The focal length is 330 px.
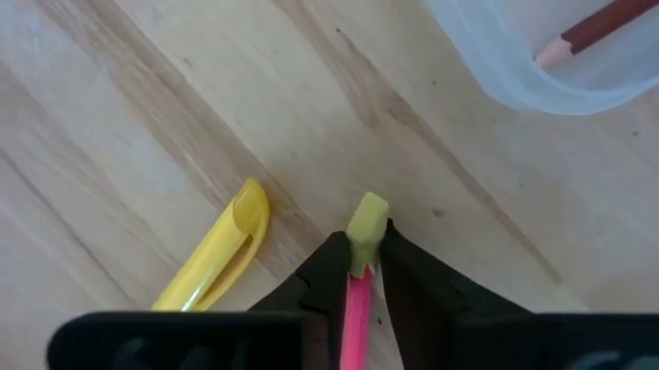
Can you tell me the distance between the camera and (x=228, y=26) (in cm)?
10.1

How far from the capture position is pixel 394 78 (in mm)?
101

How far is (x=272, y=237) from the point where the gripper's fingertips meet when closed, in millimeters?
30

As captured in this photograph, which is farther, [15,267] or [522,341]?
[15,267]

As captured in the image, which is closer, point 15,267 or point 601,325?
point 601,325

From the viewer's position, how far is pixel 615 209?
0.328ft

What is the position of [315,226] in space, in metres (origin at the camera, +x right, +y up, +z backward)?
(-0.005, -0.013, -0.108)

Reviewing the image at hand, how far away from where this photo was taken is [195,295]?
4.01 inches

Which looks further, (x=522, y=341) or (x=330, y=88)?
(x=330, y=88)

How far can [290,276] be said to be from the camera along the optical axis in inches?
2.81

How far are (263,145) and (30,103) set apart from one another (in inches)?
3.05

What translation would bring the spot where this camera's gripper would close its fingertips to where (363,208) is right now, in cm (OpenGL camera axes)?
(0.0, 1.2, 0.7)

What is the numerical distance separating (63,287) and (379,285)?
110mm

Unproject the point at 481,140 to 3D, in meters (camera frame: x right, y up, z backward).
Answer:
(0.046, 0.014, -0.101)

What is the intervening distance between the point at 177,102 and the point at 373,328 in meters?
0.10

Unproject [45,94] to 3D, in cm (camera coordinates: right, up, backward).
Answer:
(-9.2, 3.0, -10.7)

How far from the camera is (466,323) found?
0.05 metres

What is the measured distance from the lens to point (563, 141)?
9.8cm

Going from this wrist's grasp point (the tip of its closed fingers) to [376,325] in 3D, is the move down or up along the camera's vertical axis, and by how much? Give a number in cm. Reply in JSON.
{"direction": "down", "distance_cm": 2.8}

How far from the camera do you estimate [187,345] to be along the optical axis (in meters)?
0.04

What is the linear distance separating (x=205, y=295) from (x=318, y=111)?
69 millimetres

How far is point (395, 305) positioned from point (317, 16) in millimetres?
86

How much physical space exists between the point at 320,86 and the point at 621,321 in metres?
0.09

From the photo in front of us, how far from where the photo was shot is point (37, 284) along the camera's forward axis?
11.5 centimetres

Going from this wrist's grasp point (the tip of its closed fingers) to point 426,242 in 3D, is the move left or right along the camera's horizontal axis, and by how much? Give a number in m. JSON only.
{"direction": "right", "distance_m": 0.020}
